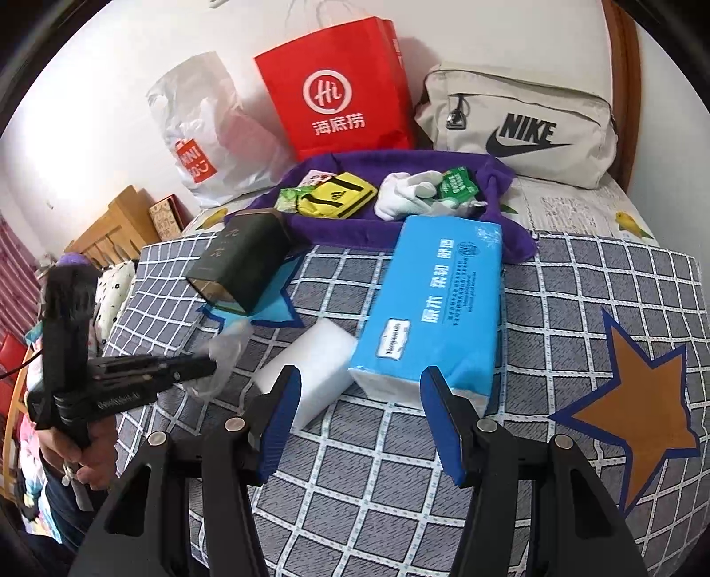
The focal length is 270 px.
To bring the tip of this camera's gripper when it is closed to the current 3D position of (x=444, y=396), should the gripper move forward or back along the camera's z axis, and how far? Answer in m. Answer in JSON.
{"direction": "back", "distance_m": 0.035}

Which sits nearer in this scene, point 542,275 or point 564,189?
point 542,275

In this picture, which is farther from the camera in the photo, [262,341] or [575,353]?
[262,341]

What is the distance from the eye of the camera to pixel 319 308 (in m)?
0.27

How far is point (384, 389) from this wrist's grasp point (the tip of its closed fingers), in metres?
0.05

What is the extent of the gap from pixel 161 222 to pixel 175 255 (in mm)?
547

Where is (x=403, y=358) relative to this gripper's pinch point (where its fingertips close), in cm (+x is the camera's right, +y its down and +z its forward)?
(2.4, -0.3, 2.7)

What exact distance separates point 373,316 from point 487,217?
0.17 metres

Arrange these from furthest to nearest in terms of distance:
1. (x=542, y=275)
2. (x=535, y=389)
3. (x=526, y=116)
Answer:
(x=526, y=116) > (x=542, y=275) > (x=535, y=389)

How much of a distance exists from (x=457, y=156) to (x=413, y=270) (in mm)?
279

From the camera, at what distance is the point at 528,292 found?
0.725 feet

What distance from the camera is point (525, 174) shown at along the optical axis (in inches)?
13.30

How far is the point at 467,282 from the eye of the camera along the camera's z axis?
0.18m

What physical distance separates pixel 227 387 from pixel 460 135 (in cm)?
45.6

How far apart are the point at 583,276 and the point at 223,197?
627 millimetres

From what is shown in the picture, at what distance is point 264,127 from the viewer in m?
0.48

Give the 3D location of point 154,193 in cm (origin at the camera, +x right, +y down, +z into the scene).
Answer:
(-75.7, -39.9, 73.0)

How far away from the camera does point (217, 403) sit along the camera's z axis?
0.23m

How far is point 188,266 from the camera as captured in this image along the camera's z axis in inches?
15.48

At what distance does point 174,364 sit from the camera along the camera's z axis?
0.578 feet

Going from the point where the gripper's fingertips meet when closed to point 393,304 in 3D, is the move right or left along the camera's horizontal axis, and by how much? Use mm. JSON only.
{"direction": "right", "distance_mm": 21}

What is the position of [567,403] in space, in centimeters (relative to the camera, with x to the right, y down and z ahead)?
(15.4, 7.6, 15.1)

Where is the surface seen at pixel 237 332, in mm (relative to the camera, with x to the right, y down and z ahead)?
(-113, 27, 231)

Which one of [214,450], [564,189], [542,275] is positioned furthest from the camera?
[564,189]

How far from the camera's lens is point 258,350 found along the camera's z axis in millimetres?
256
